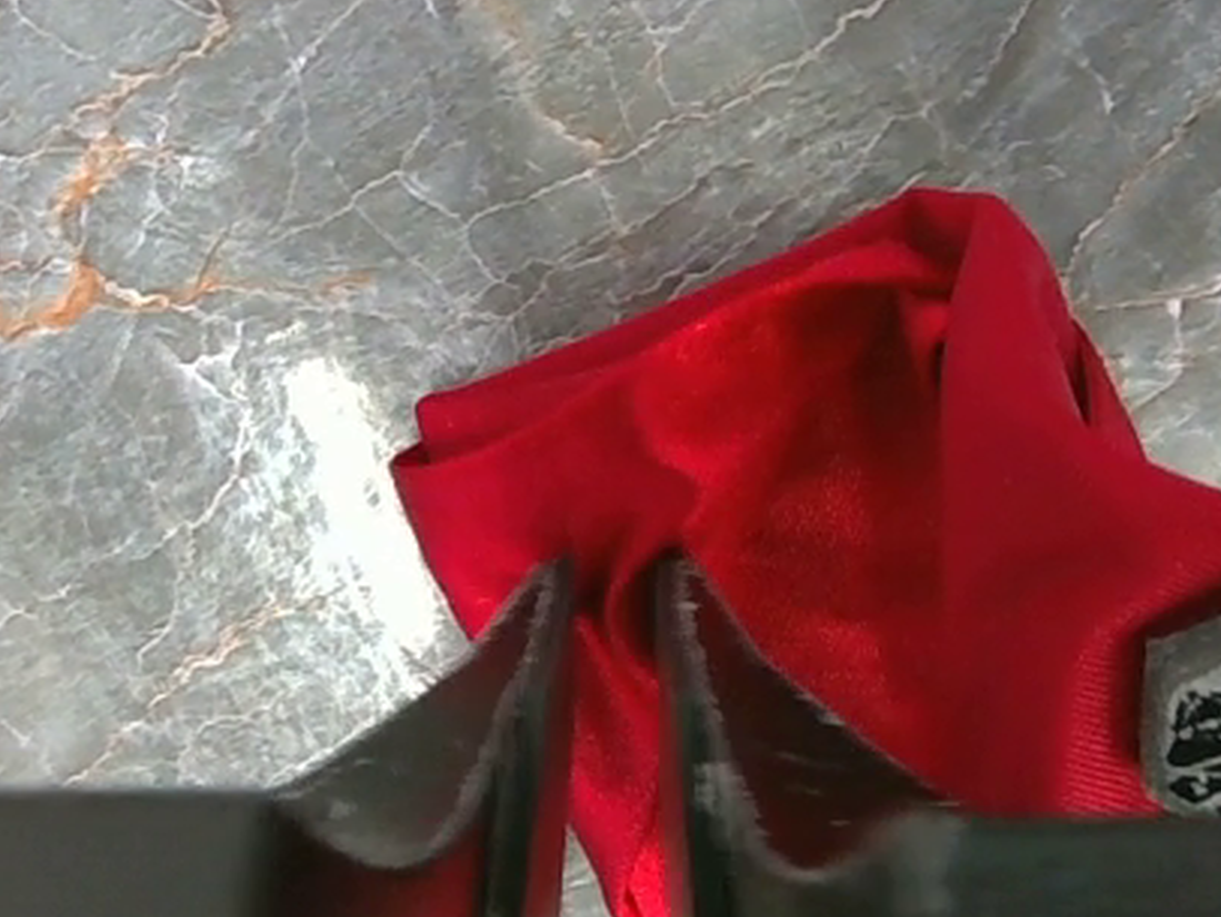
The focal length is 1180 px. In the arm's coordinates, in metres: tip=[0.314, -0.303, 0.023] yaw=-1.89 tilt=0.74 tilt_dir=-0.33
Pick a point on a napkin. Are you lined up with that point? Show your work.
Napkin: at (852, 500)
Where the gripper would land if it went straight down: (615, 590)
Gap right in the picture ≈ 0.030 m
Gap up in the picture ≈ 0.011 m
Picture right, in the arm's axes = (cos(yaw), sin(yaw)) = (cos(-1.89), sin(-1.89)) = (-0.314, -0.949)
Picture up, in the arm's axes = (-sin(yaw), cos(yaw)) = (0.949, -0.314)
Move = gap right × picture right + gap up × picture up = 0.030 × (-0.314, -0.949) + 0.011 × (0.949, -0.314) = (0.001, -0.032) m
Target = tip + move = (0.314, -0.303) + (0.001, -0.032) = (0.315, -0.335) m
Distance to move = √(0.001² + (-0.032)²) = 0.032 m
Lined up (within 0.02 m)? 0.032 ≥ 0.02, so no
